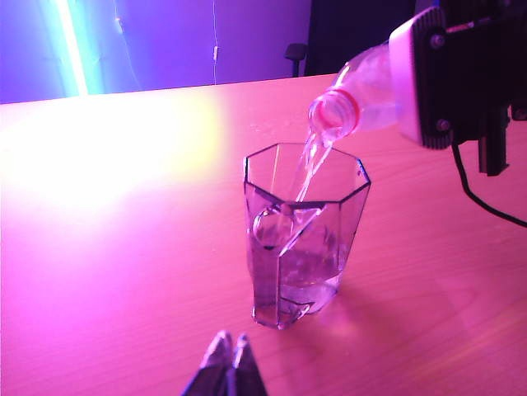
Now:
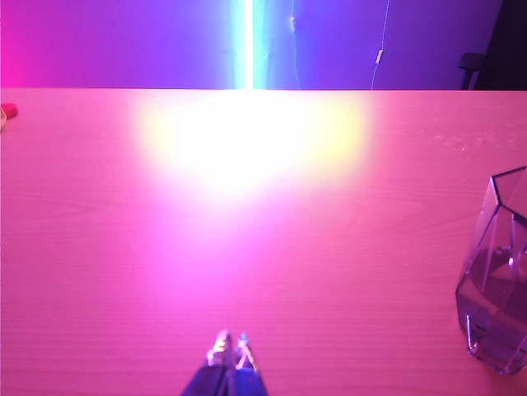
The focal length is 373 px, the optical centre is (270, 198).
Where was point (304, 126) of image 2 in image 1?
[120, 131]
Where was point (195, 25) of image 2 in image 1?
[4, 33]
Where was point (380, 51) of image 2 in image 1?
[216, 48]
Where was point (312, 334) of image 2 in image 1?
[113, 346]
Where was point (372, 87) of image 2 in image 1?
[215, 82]
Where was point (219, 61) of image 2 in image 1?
[41, 70]
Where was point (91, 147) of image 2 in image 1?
out of view
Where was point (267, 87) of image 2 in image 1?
[104, 91]
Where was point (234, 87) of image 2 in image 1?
[65, 95]
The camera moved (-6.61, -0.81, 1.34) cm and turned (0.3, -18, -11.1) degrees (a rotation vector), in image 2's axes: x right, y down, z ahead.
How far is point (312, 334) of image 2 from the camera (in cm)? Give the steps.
In image 1: (113, 346)
Lens distortion: small
With the camera's turn undone = (113, 346) rotated by (-0.3, 18, 11.1) degrees = (215, 316)
Disparity in x = 215 - 312 = -97 px
Pixels from centre = 215 - 270 = -55 px
Depth = (focal length × move right - pixels from centre × move ahead) / disparity = (373 × (-6.61) - (-55) × 1.34) / (-97) = (-2465.53 - (-73.7)) / (-97) = -2391.83 / (-97) = 24.7 cm
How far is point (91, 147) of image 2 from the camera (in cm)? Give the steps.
In image 1: out of view, so can't triangulate
Depth by eye ≈ 48.3 cm
